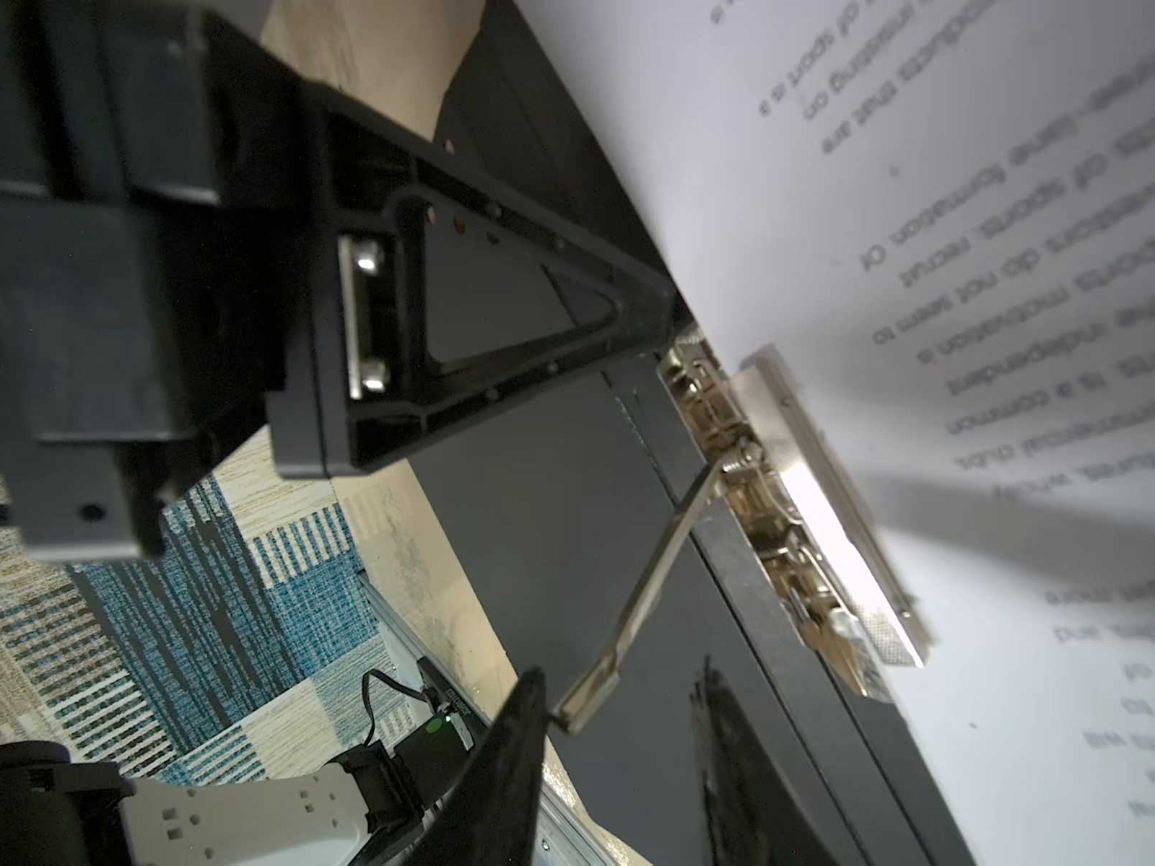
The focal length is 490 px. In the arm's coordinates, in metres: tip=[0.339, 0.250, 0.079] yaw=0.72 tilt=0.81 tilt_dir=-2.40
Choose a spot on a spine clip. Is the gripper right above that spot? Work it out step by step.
Spine clip: at (820, 517)
Going straight down, the gripper lands at: (775, 550)
Offset right in the image ≈ 0.011 m
Offset up in the image ≈ 0.018 m
Image right, in the arm's axes = (cos(yaw), sin(yaw)) = (cos(0.72), sin(0.72)) = (0.752, 0.659)
Image up, in the arm's axes = (-sin(yaw), cos(yaw)) = (-0.659, 0.752)
Move = offset right × image right + offset up × image up = 0.011 × (0.752, 0.659) + 0.018 × (-0.659, 0.752) = (-0.004, 0.021) m
New position = tip + move = (0.339, 0.250) + (-0.004, 0.021) = (0.335, 0.271) m
Length of the move = √((-0.004)² + 0.021²) = 0.021 m
Lined up (within 0.02 m)? 0.021 ≥ 0.02, so no
